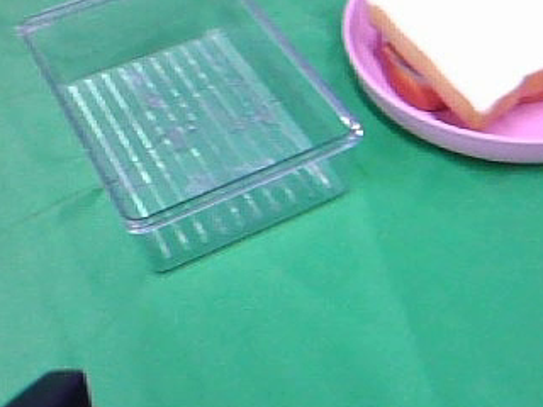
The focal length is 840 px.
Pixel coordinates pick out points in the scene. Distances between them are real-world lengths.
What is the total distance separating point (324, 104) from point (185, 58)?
13.7cm

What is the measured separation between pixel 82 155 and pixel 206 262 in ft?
0.378

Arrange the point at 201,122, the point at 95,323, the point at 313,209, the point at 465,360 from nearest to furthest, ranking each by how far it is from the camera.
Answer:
the point at 465,360, the point at 95,323, the point at 313,209, the point at 201,122

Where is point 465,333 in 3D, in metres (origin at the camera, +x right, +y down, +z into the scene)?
(0.096, 0.064, 0.407)

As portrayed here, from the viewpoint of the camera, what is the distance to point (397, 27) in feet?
1.626

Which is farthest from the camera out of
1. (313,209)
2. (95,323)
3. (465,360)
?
(313,209)

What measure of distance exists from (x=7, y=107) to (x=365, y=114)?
0.225 meters

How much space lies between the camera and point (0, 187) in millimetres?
495

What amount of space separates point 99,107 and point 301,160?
0.544ft

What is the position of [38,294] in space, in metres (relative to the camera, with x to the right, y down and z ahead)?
(-0.121, 0.047, 0.443)

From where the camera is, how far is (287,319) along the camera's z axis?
0.421m

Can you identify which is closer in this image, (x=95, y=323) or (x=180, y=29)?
(x=95, y=323)

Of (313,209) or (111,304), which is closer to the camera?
(111,304)

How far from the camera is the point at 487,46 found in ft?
1.594

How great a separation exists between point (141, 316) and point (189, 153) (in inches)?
4.49

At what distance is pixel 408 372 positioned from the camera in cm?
39.6

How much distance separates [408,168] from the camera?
482 mm

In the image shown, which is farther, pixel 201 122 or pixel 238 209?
pixel 201 122

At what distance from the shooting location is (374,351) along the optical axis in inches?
15.93

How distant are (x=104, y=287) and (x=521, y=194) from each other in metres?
0.233

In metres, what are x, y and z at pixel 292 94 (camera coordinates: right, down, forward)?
(0.013, -0.065, 0.500)

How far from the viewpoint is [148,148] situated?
1.659 feet

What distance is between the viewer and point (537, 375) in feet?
1.279
